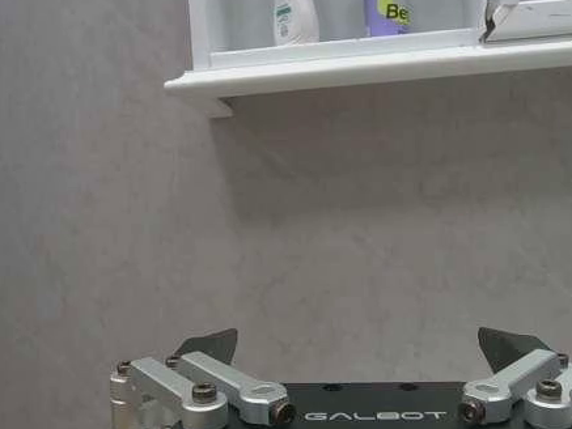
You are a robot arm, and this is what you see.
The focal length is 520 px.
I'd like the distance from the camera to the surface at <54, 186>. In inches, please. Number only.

24.8

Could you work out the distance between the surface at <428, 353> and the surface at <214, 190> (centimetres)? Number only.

30.3

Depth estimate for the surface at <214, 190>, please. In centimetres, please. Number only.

59.7

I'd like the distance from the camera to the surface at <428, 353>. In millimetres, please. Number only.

556

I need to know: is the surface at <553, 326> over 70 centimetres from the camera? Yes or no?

no

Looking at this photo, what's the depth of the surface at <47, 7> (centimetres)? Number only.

62.5

